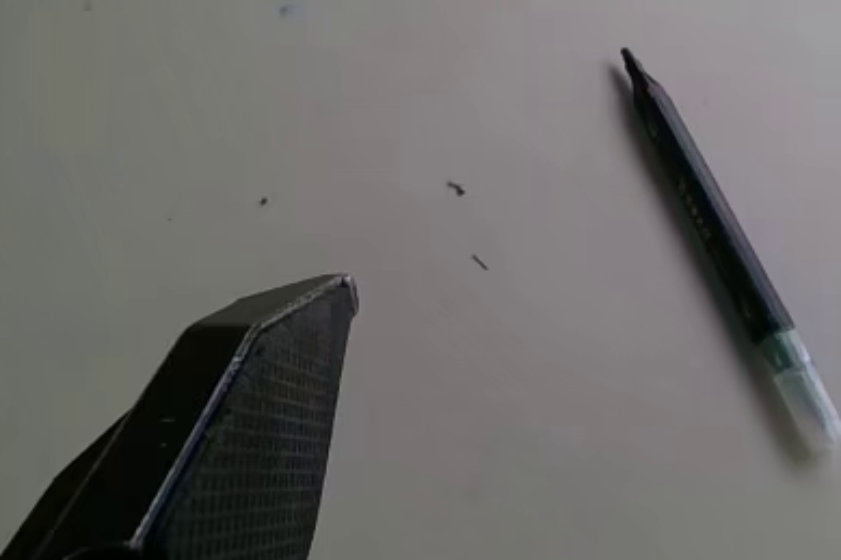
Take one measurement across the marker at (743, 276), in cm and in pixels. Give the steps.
Actual size ≈ 13.4 cm
Edges: (627, 51), (831, 447)
Apparent size = √((831 − 627)² + (447 − 51)²) = 445 px
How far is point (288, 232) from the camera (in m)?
0.215
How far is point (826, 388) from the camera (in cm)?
22.6
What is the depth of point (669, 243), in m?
0.241
